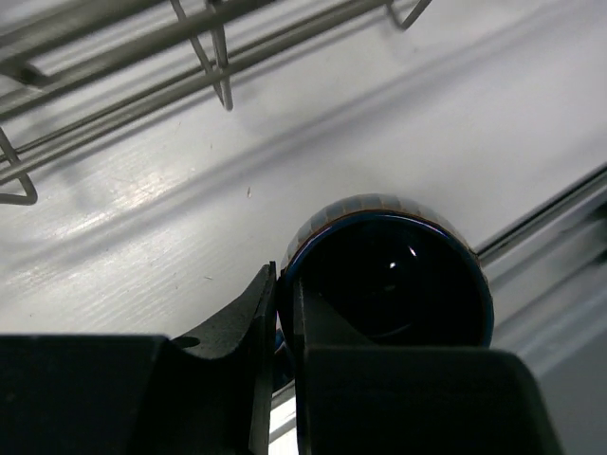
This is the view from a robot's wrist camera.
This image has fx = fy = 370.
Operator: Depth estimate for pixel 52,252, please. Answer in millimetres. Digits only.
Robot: 217
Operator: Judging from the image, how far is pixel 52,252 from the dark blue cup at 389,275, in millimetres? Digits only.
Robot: 193
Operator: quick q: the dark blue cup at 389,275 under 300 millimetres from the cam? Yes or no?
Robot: yes
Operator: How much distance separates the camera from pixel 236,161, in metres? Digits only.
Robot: 0.230
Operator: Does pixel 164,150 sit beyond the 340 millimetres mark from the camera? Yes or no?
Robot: no
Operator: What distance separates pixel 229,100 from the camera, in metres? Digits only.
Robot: 0.229
